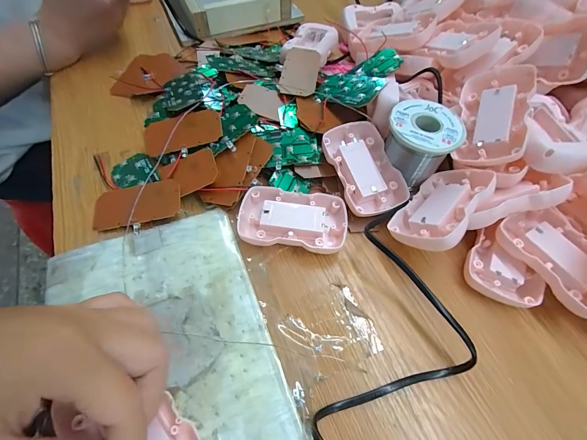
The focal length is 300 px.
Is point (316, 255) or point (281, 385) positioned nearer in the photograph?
point (281, 385)

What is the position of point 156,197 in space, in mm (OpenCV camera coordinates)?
(-119, -20, 266)

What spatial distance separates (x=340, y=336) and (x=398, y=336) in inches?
1.67

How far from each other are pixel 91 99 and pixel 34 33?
88 millimetres

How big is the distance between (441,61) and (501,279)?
0.23 m

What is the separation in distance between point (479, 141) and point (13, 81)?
1.618 ft

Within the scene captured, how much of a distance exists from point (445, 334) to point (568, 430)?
3.52 inches

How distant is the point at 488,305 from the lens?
0.24 m

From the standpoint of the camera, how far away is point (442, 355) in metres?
0.21

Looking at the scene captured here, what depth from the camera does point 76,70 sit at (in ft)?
1.24

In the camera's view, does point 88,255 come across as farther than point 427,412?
Yes

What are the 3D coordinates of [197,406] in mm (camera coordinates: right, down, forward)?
(-60, 116, 190)

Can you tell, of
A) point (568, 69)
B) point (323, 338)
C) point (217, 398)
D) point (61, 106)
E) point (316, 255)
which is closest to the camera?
point (217, 398)

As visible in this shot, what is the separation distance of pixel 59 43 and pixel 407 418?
509 mm

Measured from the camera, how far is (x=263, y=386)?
197 mm

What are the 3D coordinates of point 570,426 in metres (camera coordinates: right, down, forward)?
(0.180, 0.135, 0.198)

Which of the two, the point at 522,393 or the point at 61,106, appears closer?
the point at 522,393

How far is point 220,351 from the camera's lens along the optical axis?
8.16 inches

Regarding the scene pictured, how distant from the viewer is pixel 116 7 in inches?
13.85

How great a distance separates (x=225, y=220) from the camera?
0.26 m

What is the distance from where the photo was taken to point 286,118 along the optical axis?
0.31m

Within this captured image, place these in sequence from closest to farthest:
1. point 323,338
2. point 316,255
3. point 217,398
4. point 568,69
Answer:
point 217,398
point 323,338
point 316,255
point 568,69

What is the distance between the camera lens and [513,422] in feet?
0.66
